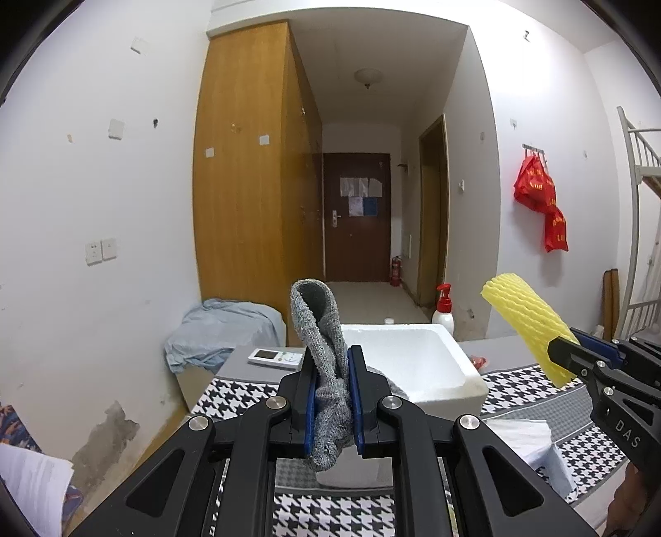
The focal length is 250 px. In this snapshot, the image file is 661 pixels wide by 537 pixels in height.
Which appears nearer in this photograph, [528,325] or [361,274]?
[528,325]

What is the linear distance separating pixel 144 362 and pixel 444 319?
125.0 cm

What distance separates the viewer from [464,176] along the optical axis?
1.571m

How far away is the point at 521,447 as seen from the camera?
0.790 ft

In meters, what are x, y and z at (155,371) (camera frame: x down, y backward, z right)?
(0.426, -1.007, -0.892)

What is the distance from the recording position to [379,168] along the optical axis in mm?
3533

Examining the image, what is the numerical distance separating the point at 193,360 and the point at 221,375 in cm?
70.7

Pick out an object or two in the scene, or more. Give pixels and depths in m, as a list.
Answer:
- foam box [413, 359]: 0.357 m
- grey sock [322, 347]: 0.098 m

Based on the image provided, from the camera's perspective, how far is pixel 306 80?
187.3 centimetres

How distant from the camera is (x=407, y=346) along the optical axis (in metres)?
0.354

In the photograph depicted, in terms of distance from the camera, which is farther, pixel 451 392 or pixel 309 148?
pixel 309 148

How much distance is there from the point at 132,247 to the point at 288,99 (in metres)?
1.265

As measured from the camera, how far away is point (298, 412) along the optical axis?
0.071m

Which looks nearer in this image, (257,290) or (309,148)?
(257,290)

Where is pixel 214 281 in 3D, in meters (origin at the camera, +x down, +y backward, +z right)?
(-0.036, -1.495, -0.749)

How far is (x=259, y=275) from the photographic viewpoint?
1465 millimetres

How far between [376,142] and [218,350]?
3.655 metres

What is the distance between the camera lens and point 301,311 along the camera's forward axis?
4.24 inches
